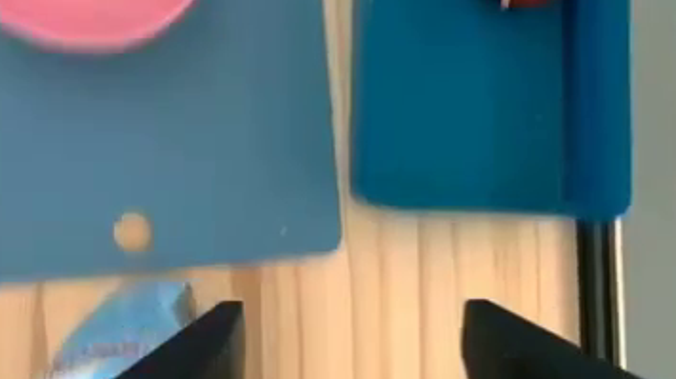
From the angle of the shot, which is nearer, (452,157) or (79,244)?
(79,244)

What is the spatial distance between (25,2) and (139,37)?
0.248 ft

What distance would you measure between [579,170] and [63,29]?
0.357m

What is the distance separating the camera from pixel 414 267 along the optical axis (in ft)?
1.484

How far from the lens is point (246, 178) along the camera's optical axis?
419mm

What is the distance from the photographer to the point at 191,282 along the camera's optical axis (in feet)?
1.320

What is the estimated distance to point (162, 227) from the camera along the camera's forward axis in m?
0.398

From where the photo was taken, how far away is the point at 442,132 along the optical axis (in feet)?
1.530

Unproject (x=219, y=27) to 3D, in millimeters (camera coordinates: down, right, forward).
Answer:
(-110, -81, 422)

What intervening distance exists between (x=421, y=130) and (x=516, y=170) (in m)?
0.083

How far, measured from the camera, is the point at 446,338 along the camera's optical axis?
45.5 cm

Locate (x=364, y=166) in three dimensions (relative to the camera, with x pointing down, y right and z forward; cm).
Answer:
(-1.5, 1.8, 43.4)

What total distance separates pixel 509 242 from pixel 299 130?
18.2cm

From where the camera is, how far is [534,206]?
478mm

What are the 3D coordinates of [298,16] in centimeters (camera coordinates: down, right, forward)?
(-12.2, -2.9, 43.9)

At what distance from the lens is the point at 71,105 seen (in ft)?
1.271

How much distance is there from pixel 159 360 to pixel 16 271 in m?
0.344

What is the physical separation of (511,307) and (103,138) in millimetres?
318

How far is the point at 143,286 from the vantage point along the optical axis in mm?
389

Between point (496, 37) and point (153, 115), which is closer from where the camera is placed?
point (153, 115)
